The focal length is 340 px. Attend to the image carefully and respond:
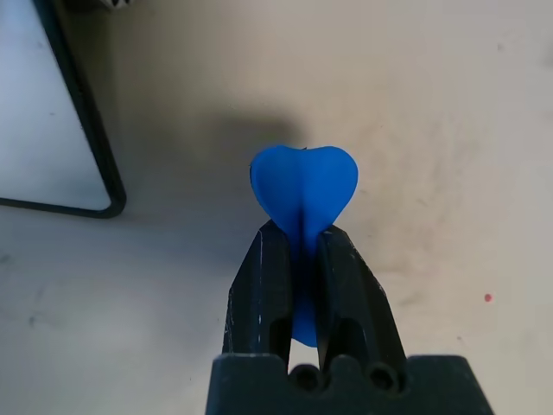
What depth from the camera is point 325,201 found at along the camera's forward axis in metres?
0.11

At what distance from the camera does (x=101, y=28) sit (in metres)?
0.15

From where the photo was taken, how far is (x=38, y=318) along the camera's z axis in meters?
0.17

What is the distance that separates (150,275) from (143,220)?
27mm

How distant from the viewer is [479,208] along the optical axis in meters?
0.16

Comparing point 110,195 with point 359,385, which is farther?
point 110,195

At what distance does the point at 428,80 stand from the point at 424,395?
5.25 inches

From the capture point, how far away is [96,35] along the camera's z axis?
154 millimetres

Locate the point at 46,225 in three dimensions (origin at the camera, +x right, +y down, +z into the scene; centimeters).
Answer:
(-10.9, 0.9, 16.3)

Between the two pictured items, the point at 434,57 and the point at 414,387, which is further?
the point at 434,57

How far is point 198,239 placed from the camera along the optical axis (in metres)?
0.16

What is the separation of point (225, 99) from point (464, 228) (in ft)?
0.41

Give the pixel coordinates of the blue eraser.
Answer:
[305,187]

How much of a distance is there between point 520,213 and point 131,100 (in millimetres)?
187

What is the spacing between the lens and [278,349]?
3.05 inches

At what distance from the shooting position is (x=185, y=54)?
150 millimetres

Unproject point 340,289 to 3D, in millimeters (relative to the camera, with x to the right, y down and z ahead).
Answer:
(18, 21, 89)

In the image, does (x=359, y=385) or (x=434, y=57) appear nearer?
(x=359, y=385)
